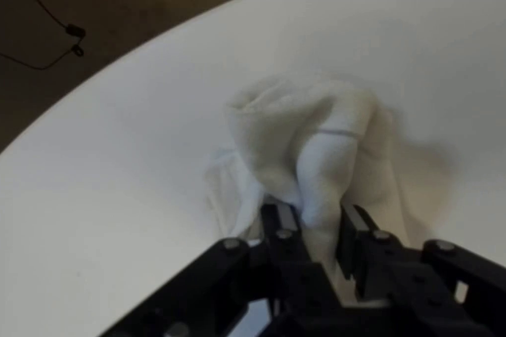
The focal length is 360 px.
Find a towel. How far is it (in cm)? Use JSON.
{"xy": [307, 158], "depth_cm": 15.2}
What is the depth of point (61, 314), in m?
0.23
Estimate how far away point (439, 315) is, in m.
0.09
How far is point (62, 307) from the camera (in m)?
0.23
